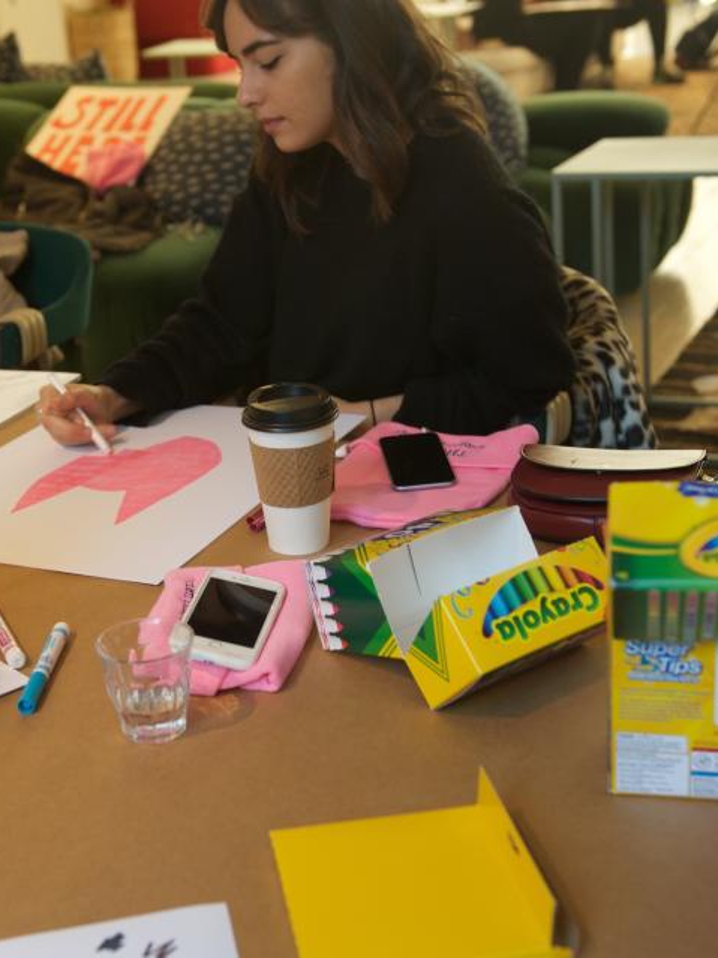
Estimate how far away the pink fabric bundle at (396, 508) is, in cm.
132.9
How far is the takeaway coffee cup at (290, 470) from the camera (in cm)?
119.0
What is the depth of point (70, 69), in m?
6.004
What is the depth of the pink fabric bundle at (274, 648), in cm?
107.3
